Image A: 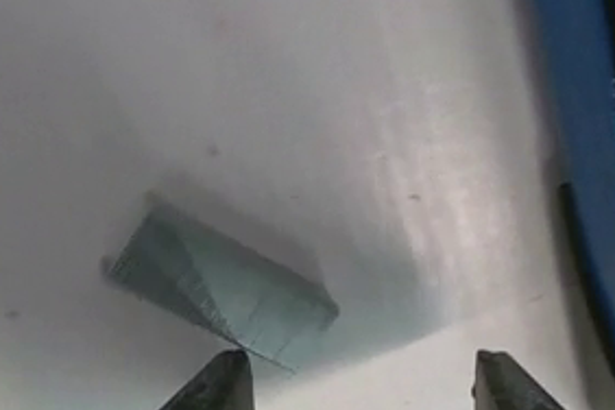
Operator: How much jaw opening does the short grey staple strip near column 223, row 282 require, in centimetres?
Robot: 1.5 centimetres
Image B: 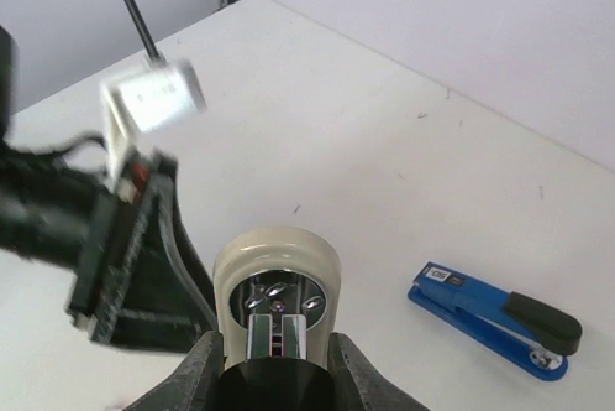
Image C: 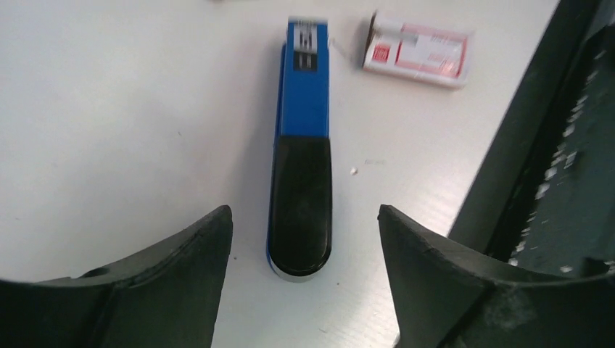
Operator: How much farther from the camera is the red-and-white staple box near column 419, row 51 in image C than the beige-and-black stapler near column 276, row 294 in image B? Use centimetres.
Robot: 5.8 centimetres
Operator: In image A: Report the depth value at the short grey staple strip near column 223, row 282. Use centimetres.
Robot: 14.7 centimetres
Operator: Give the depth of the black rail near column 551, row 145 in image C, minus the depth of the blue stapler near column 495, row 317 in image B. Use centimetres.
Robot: -24.7 centimetres
